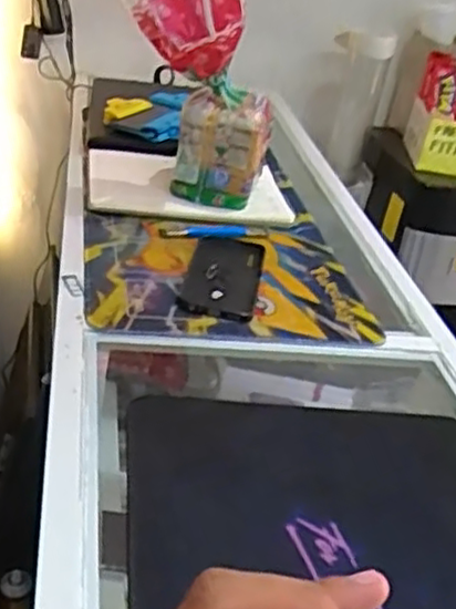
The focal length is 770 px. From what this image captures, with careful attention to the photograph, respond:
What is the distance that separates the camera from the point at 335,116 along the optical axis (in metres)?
1.461

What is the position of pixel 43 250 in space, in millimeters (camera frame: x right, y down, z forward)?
(-398, -116, 1649)

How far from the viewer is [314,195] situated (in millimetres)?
1275

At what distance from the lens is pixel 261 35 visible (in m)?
1.509

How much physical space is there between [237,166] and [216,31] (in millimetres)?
176

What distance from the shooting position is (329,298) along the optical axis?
2.752ft

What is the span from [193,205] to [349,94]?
59.1 centimetres

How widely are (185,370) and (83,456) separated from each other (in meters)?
0.417

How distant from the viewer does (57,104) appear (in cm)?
147.4

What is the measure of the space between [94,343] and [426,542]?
329 mm

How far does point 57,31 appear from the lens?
4.645 feet

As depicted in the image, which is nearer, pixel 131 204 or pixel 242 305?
pixel 242 305

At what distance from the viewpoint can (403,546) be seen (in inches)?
21.45

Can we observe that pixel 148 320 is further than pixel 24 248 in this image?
No

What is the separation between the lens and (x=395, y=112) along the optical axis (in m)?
1.550

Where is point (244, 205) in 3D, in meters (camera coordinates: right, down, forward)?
(0.019, -0.124, 0.975)

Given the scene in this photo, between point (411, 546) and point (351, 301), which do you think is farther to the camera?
point (351, 301)

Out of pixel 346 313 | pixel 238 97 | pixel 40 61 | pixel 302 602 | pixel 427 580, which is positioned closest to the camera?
pixel 302 602

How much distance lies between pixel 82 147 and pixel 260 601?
3.137 ft

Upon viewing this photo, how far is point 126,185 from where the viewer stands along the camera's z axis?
1004 millimetres

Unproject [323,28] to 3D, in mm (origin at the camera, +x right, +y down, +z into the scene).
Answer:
(184, -536, 1521)

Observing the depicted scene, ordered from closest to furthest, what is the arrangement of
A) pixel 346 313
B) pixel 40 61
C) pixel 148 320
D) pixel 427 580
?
pixel 427 580 < pixel 148 320 < pixel 346 313 < pixel 40 61

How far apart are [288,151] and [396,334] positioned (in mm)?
491
